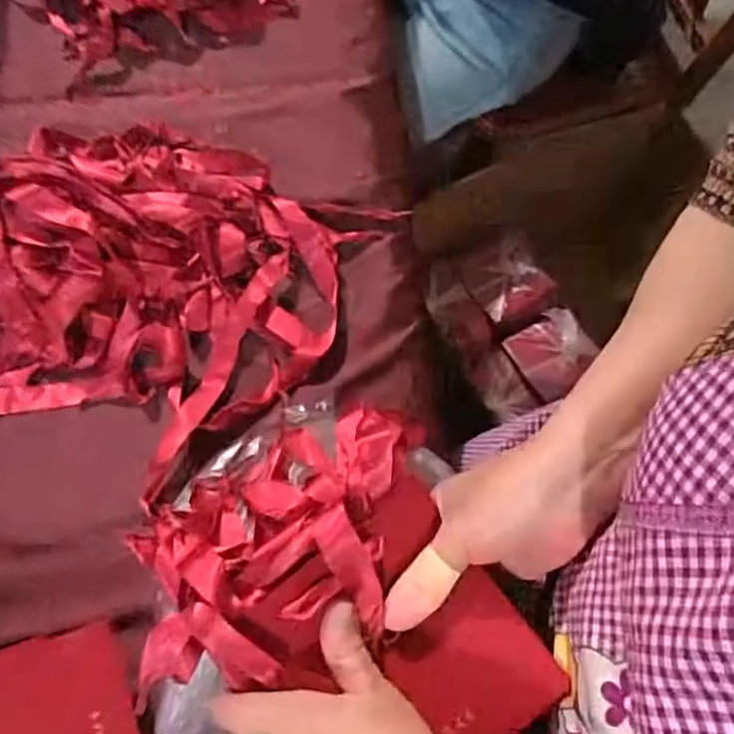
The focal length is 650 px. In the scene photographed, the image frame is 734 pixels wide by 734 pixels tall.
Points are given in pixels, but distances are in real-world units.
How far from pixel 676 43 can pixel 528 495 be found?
1067mm

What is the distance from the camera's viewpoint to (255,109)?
637mm

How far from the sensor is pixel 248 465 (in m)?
0.47

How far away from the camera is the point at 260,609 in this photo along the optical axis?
0.34 metres

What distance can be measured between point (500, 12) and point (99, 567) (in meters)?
0.93

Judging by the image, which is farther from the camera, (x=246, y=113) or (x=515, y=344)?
(x=515, y=344)

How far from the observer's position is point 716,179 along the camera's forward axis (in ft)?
1.07

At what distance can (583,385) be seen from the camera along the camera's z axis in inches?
13.49

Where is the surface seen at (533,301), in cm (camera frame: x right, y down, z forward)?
(30.0, -11.8, 117.9)

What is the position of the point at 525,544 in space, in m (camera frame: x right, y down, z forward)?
(0.081, 0.091, 0.336)

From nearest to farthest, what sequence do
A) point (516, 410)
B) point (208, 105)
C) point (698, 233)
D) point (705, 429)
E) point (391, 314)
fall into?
point (705, 429) < point (698, 233) < point (391, 314) < point (208, 105) < point (516, 410)

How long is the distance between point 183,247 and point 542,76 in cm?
77.0

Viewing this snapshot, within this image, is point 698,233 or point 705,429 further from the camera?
point 698,233

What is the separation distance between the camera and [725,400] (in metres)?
0.21

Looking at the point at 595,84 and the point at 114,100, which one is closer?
the point at 114,100

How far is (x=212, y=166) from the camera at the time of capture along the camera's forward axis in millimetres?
563

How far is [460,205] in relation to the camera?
108.8 centimetres

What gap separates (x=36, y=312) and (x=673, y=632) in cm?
50.0

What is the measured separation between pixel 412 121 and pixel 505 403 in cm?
49.7

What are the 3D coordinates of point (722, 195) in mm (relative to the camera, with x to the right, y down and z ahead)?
(174, -84, 319)

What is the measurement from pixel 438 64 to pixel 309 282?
0.64 m

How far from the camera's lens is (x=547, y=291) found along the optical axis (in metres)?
1.18

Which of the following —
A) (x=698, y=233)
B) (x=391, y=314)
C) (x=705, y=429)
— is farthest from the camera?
(x=391, y=314)
